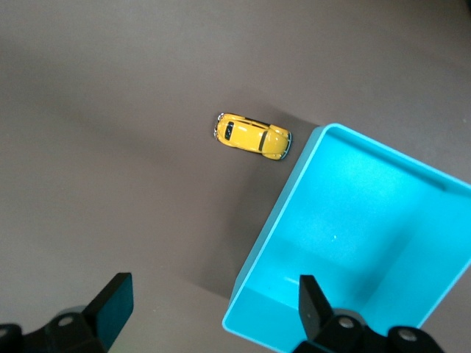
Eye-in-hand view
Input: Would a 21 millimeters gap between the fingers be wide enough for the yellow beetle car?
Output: No.
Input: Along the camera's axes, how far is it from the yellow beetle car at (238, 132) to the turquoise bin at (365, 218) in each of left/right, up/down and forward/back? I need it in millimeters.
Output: 200 millimeters to the right, then 129 millimeters down, then 44 millimeters forward.
